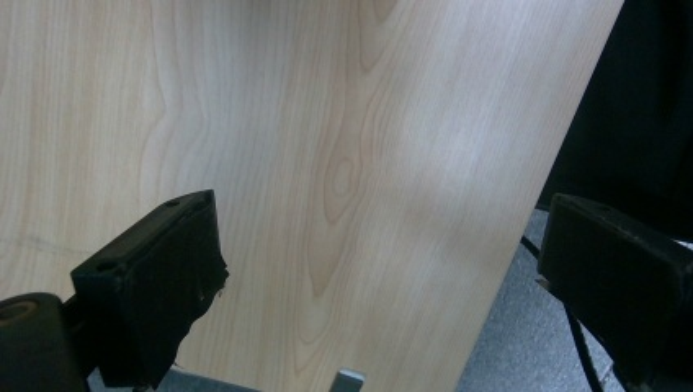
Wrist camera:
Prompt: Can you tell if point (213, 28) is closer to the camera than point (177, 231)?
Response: No.

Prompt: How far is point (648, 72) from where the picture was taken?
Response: 238 millimeters.

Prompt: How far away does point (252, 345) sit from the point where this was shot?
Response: 269 millimeters.

